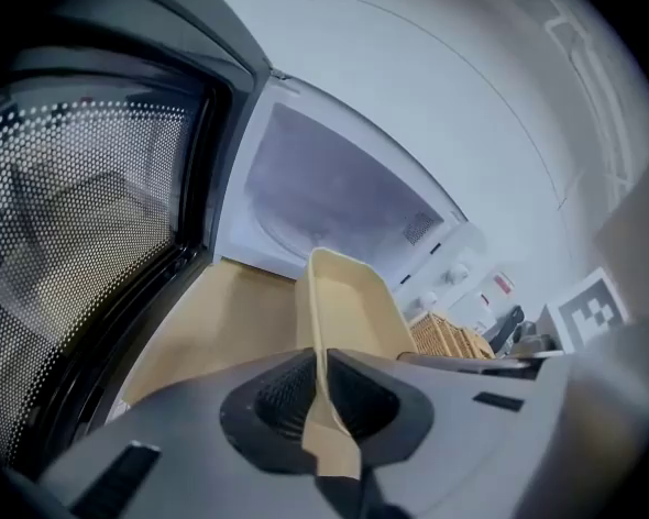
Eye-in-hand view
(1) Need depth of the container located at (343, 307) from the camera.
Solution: From where the picture was taken, the container located at (343, 307) is about 18.1 centimeters away.
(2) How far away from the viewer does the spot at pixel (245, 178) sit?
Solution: In this image, the depth of the spot at pixel (245, 178) is roughly 17.5 centimeters.
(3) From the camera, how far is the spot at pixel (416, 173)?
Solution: Along the camera's viewing axis, the spot at pixel (416, 173) is 18.4 centimeters out.
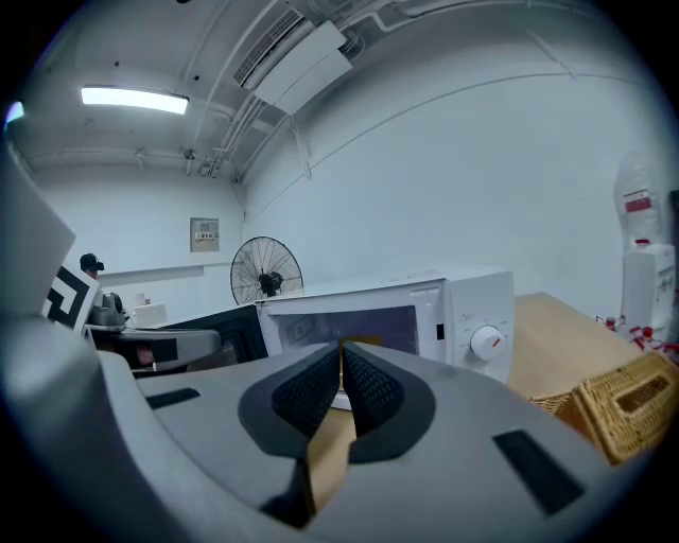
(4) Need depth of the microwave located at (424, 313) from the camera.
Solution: From where the picture was taken, the microwave located at (424, 313) is about 20.2 centimeters away.
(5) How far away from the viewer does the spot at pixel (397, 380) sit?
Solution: In this image, the depth of the spot at pixel (397, 380) is roughly 6.1 centimeters.
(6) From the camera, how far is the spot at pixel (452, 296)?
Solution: Along the camera's viewing axis, the spot at pixel (452, 296) is 17.6 centimeters out.
